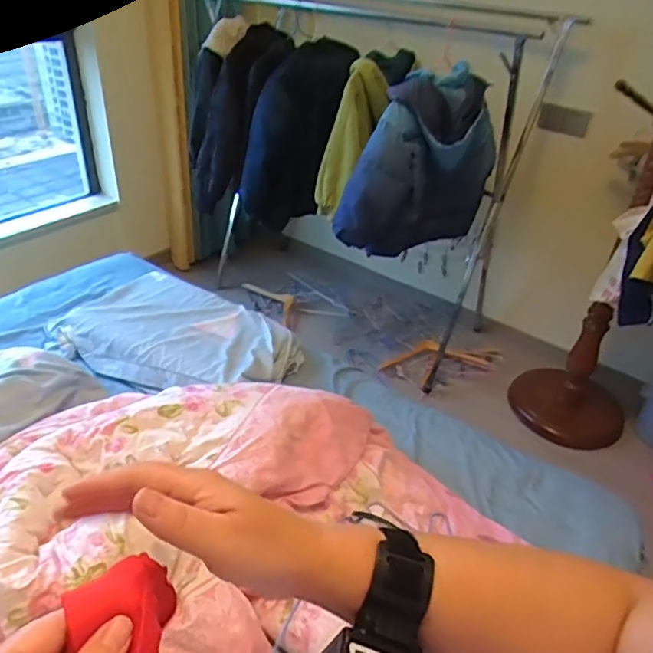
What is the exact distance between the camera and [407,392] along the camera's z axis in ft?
7.116

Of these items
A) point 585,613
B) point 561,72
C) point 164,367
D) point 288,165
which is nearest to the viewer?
point 585,613

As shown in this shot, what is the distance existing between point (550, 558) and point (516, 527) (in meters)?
0.878

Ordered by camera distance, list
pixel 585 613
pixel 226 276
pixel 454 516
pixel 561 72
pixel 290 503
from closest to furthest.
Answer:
pixel 585 613 < pixel 290 503 < pixel 454 516 < pixel 561 72 < pixel 226 276

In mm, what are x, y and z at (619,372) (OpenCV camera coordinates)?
(1120, 177, 2205)

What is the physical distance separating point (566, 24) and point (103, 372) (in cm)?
157.5

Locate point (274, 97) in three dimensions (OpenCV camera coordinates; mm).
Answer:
(-162, -716, 1806)

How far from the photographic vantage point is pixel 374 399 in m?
1.422

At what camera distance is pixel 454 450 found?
1.318 meters

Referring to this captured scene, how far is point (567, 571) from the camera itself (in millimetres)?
348

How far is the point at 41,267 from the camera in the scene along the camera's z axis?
2.521 metres

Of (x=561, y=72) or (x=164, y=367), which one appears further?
(x=561, y=72)

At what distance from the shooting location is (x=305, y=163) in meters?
2.082

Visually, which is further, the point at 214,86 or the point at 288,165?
the point at 288,165

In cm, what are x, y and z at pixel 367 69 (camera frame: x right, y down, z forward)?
(11.4, -71.6, 160.7)

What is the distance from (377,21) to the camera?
1701mm

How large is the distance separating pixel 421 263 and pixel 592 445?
896 mm

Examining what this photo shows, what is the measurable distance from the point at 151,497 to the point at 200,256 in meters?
2.628

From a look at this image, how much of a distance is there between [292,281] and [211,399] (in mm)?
1596

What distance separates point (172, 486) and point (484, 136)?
1626 mm

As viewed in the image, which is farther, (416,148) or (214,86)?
(214,86)

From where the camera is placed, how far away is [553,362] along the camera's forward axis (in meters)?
2.366

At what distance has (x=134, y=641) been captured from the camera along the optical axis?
30.0 centimetres
